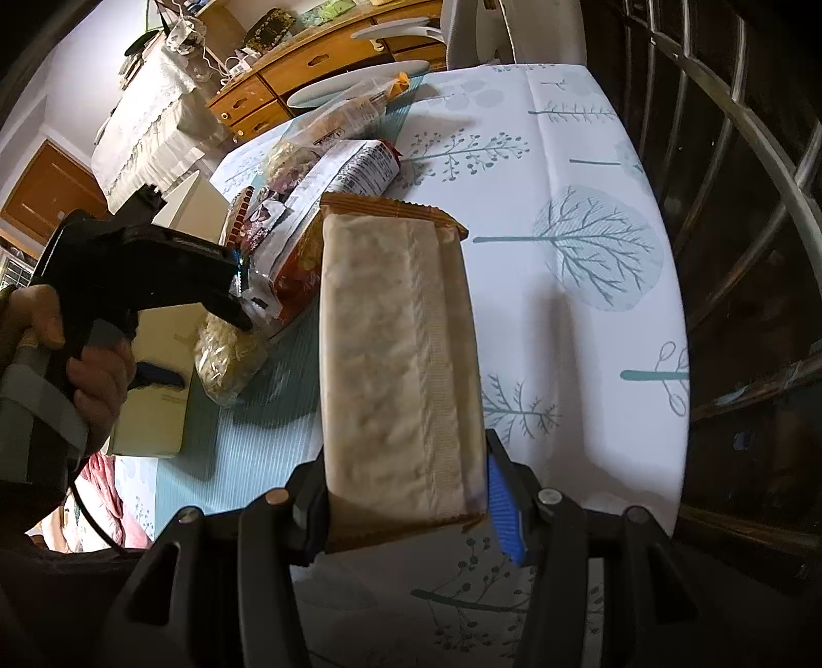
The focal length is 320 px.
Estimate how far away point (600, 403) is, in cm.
14.6
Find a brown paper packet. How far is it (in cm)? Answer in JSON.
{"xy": [404, 434], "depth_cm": 9.7}
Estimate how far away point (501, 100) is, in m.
0.242
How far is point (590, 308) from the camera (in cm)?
16.2
